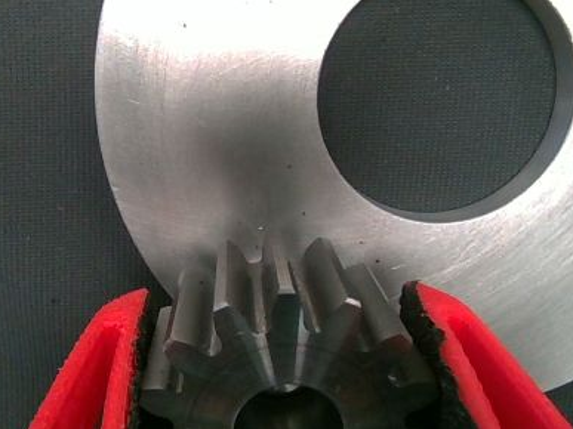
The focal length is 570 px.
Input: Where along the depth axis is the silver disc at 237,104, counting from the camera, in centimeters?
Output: 10.9cm
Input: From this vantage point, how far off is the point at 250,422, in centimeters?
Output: 8.4cm
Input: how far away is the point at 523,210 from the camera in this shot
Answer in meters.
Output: 0.121m
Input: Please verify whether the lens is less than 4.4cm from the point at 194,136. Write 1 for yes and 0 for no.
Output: 0
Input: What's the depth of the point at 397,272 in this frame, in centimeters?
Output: 12.3cm
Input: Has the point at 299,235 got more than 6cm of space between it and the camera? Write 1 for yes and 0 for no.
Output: 1
